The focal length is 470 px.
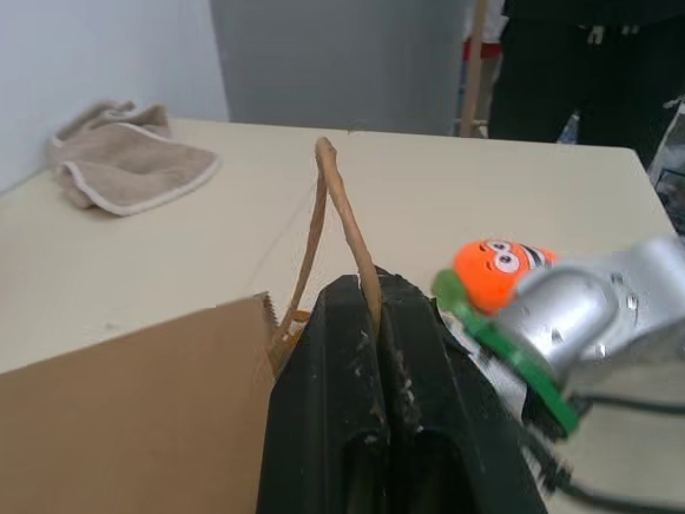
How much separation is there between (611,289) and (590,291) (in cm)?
1.1

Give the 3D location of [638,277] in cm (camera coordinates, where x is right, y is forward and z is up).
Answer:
(14.4, 23.0, -1.0)

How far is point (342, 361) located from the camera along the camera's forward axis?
0.062m

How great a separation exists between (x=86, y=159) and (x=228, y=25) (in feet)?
1.637

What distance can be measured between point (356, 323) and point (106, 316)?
14.68 inches

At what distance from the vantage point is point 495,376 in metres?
0.214

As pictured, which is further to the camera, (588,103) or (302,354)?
(588,103)

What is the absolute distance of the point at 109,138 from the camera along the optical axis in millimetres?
585

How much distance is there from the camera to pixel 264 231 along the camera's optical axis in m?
0.483

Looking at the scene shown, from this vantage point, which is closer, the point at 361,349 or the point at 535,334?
the point at 361,349

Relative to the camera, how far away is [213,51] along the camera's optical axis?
3.031 feet

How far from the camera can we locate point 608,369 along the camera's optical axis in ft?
0.737

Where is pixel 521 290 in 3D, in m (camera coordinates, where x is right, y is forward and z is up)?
(0.093, 0.245, -0.018)

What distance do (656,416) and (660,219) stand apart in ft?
0.840

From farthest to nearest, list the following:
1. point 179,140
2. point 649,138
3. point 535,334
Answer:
point 649,138, point 179,140, point 535,334

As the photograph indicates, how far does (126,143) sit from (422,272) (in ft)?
1.410

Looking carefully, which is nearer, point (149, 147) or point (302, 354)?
point (302, 354)

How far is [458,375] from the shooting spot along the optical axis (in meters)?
0.063

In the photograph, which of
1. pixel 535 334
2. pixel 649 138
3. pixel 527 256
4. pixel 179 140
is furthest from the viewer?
pixel 649 138

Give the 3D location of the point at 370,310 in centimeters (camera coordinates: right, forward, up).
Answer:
(0.4, 7.3, -0.8)

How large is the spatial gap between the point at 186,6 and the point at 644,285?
2.861ft

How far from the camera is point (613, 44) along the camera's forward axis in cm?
80.4

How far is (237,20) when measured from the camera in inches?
35.51
